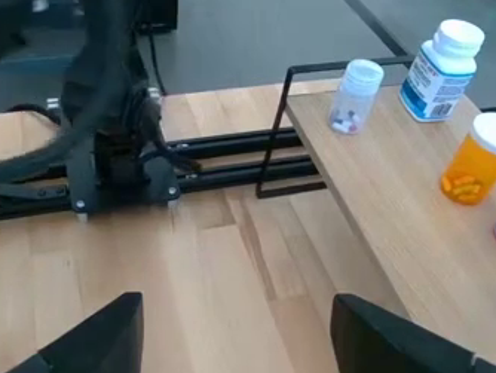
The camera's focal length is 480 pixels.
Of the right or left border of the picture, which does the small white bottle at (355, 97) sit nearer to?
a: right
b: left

a

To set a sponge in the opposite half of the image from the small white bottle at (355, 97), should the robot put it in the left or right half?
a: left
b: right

a

